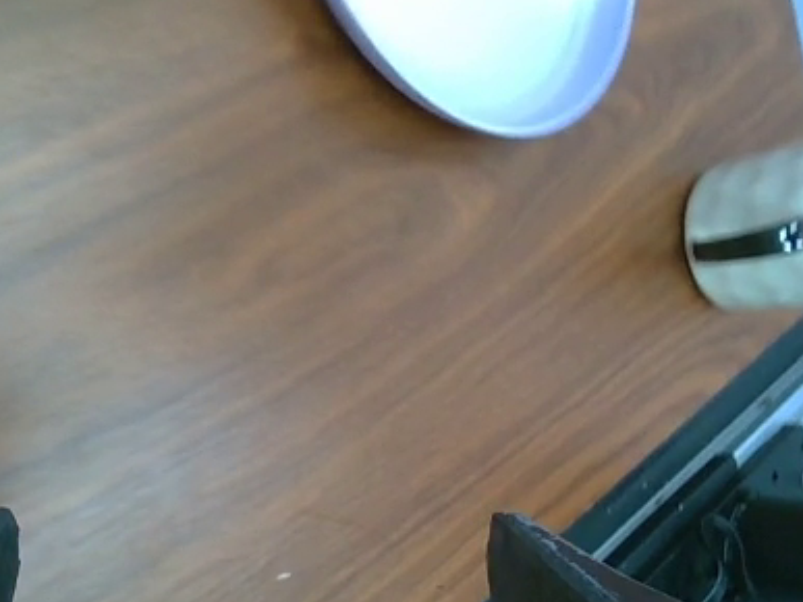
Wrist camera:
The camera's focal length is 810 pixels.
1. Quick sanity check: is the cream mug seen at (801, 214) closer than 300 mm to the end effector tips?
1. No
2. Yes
1.
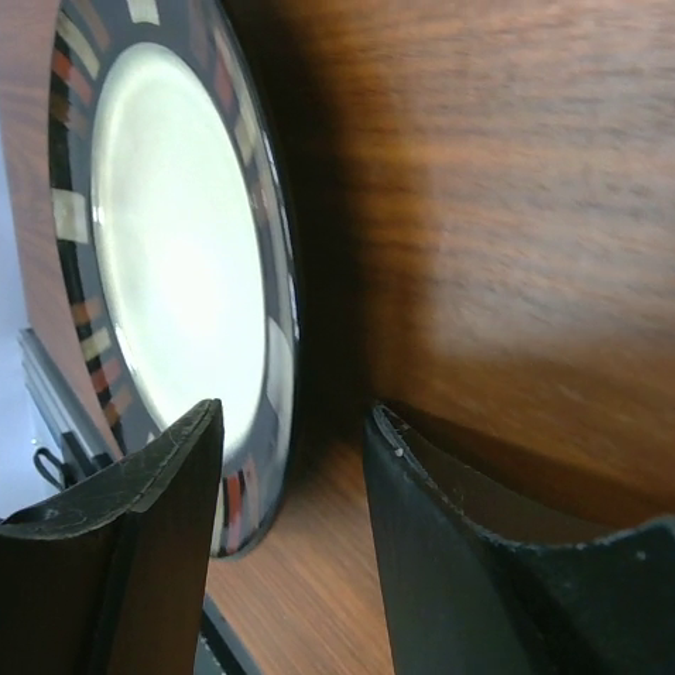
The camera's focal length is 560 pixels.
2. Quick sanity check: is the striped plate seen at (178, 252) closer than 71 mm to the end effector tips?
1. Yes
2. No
2.
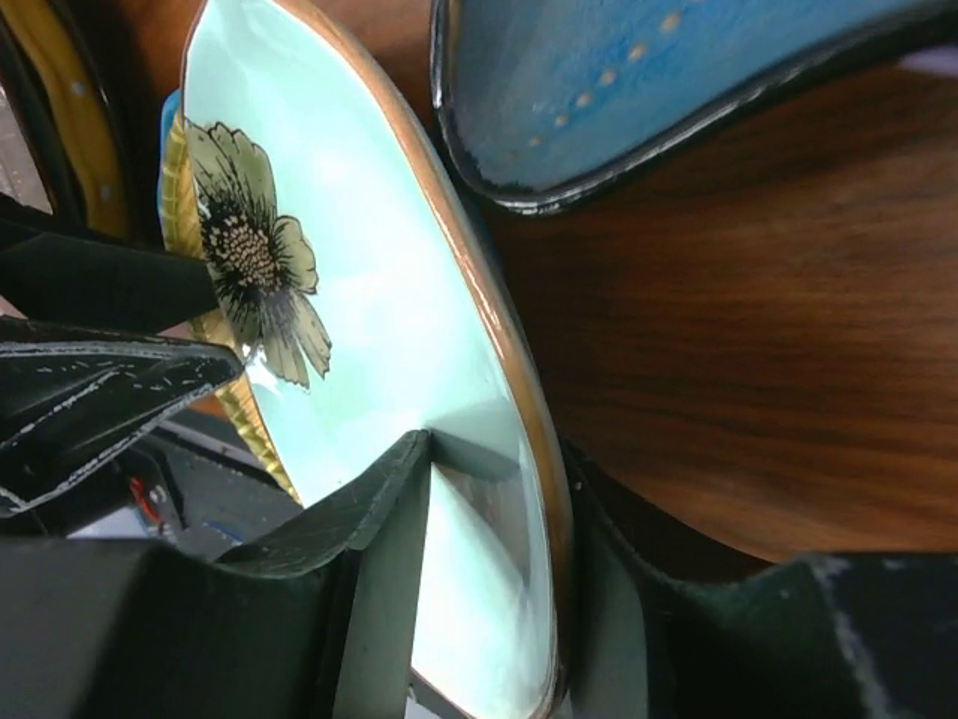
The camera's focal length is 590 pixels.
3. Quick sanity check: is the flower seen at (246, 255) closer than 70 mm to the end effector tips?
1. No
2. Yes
1.
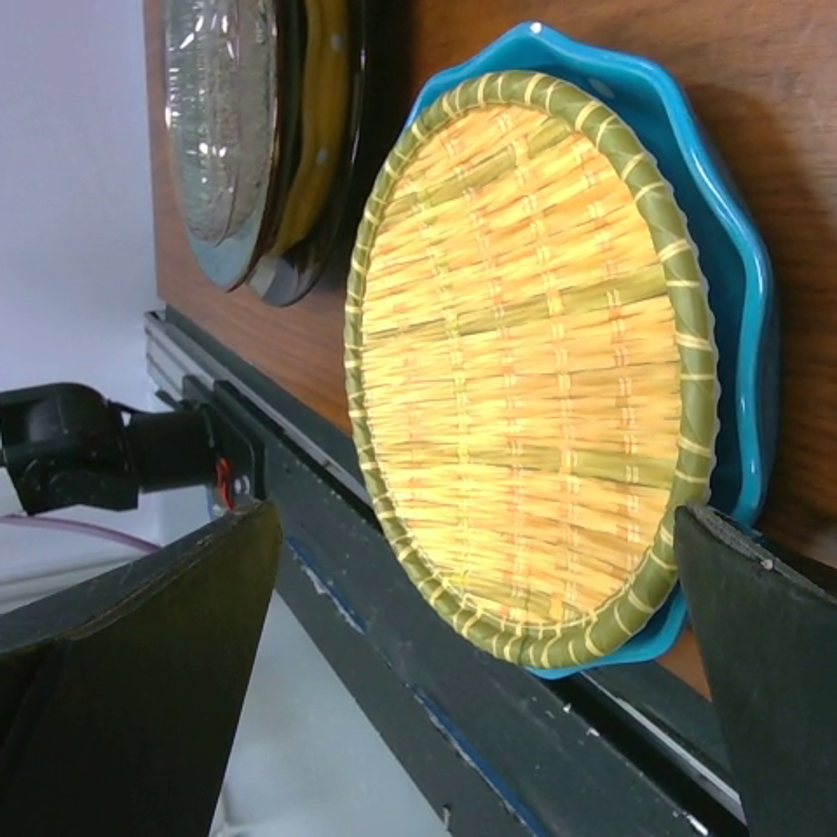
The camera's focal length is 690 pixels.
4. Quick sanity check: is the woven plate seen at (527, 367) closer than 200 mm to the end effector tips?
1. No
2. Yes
2.
